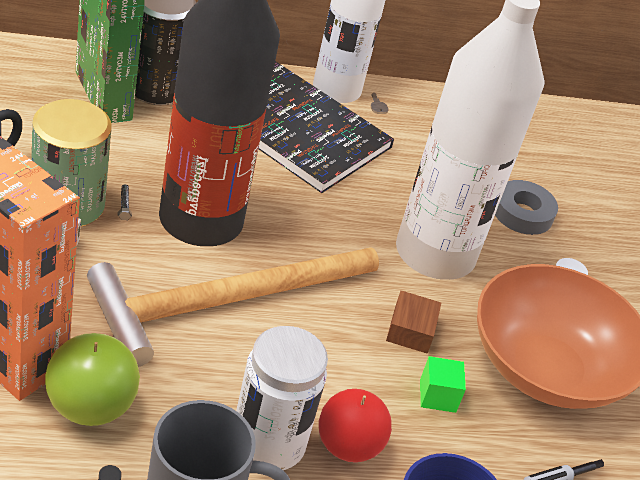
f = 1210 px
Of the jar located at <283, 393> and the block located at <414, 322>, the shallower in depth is the jar.
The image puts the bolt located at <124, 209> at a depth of 121.6 centimetres.
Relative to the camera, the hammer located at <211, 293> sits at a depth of 113.9 centimetres.
